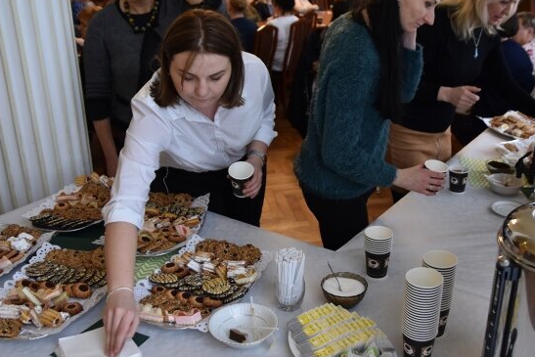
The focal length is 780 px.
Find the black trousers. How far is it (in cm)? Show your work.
Location: (214, 190)
Endpoints: (156, 173), (261, 207)
Size in the image = √((261 − 156)² + (207 − 173)²) = 110 px
Real size ≈ 33.5 cm
Depth = focal length × real size / size in the image = 780 × 33.5 / 110 = 237.5 cm
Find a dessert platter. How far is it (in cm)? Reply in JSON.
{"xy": [41, 295], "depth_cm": 179.7}
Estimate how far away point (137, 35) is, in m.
2.729
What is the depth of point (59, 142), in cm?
255.1
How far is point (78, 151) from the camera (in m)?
2.613
